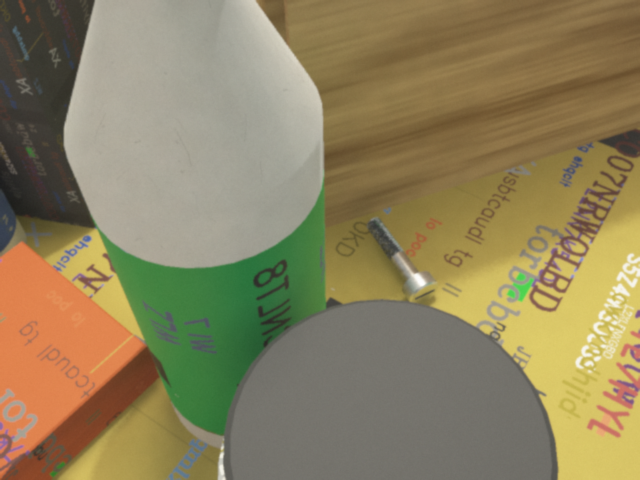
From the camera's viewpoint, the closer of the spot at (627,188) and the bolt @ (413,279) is the bolt @ (413,279).
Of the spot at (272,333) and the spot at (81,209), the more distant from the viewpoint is the spot at (81,209).
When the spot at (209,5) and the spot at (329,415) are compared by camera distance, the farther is the spot at (329,415).
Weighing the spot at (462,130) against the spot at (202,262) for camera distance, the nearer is the spot at (202,262).
